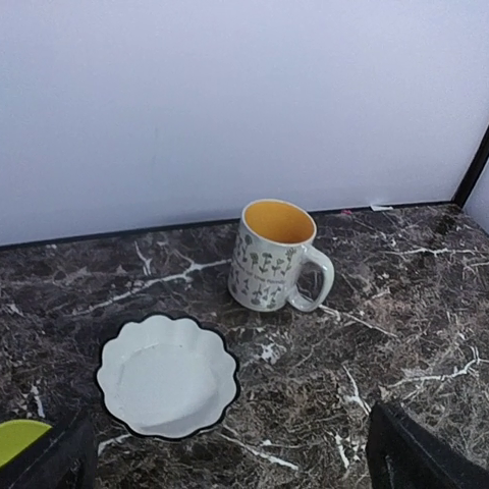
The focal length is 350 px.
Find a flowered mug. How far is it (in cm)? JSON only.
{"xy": [264, 270], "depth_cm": 38.9}
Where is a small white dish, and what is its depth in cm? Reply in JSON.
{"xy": [166, 372], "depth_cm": 35.0}
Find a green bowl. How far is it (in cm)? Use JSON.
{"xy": [7, 438], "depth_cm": 23.3}
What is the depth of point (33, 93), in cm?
36.4
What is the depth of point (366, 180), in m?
0.666
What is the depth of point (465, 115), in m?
0.648
